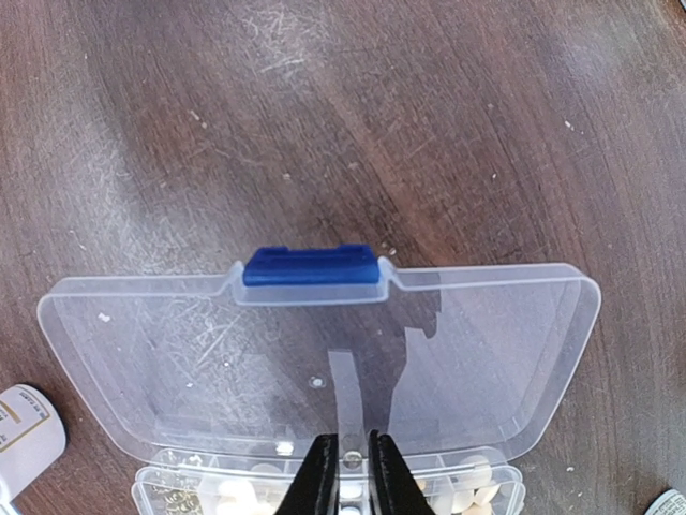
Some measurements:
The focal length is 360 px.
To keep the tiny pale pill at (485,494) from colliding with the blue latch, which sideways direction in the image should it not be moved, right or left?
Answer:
left
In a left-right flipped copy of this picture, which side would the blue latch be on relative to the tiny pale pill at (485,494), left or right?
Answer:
right
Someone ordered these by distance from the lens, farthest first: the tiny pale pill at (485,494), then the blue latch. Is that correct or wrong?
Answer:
correct
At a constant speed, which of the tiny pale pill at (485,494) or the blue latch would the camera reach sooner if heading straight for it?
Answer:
the blue latch
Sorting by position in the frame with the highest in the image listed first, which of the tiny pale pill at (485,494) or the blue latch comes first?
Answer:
the blue latch
